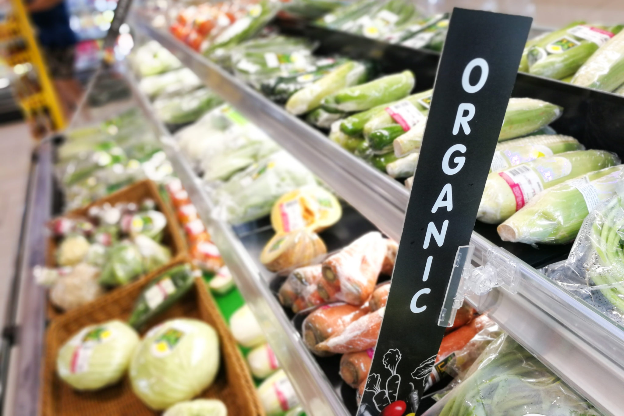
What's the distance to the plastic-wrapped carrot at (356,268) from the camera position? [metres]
0.815 metres
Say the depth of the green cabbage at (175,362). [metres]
1.069 metres
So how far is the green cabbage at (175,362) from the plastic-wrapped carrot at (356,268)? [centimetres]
46.4 centimetres
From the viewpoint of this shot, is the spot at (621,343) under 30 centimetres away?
No
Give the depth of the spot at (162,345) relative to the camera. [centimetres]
110.1 centimetres
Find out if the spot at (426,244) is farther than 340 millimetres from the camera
Yes
